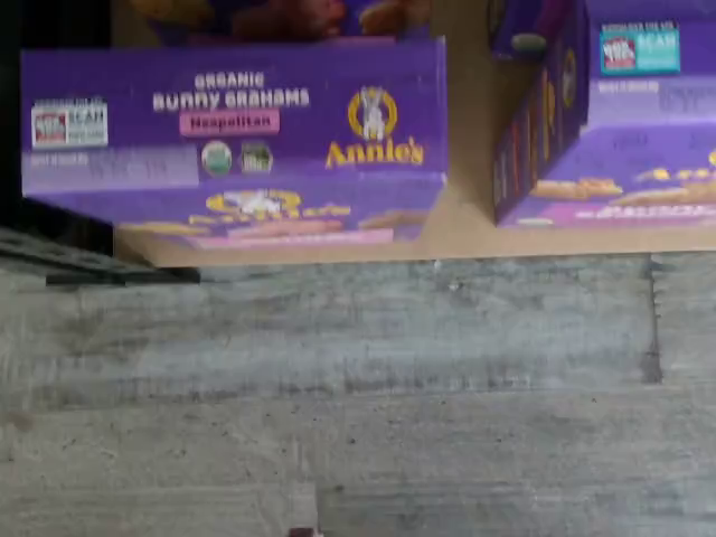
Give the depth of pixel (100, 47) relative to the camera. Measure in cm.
41.0 cm

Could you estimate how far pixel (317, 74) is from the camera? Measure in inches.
8.4 in

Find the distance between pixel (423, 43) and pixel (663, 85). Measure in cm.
7.6 cm

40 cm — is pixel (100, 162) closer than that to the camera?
yes

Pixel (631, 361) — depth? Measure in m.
0.467 m

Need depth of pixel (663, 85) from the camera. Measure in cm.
21.1 cm

